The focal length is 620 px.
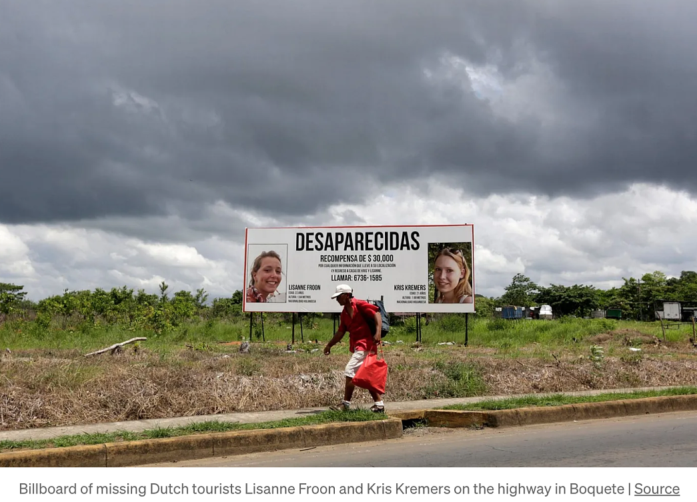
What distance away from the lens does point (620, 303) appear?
72.2 metres

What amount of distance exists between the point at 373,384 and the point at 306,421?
3.49 feet

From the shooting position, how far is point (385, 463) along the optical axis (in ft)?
20.3

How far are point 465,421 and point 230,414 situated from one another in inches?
125

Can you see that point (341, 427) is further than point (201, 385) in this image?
No

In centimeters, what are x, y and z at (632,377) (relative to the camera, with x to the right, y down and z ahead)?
(549, 243, 1190)

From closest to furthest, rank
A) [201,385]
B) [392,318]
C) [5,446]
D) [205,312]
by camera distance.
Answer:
[5,446]
[201,385]
[392,318]
[205,312]

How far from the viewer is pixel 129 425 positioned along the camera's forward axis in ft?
24.3

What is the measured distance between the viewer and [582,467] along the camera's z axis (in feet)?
19.2

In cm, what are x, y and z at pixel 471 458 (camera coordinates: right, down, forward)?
(127, 213, 633)

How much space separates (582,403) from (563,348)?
9.69 metres

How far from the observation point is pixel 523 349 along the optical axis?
57.3 ft

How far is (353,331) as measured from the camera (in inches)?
327

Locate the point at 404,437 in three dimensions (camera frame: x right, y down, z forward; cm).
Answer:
(69, 232, 764)

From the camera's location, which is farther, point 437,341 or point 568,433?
point 437,341

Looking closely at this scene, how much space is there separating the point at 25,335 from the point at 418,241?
1230 centimetres

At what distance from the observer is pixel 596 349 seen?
1273 cm

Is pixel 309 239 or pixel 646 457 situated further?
pixel 309 239

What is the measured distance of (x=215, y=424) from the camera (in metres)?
7.11

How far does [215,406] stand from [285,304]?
1229 centimetres

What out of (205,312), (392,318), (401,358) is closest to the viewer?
(401,358)

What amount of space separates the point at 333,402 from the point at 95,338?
10.9 meters

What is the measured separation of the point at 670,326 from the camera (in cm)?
3542
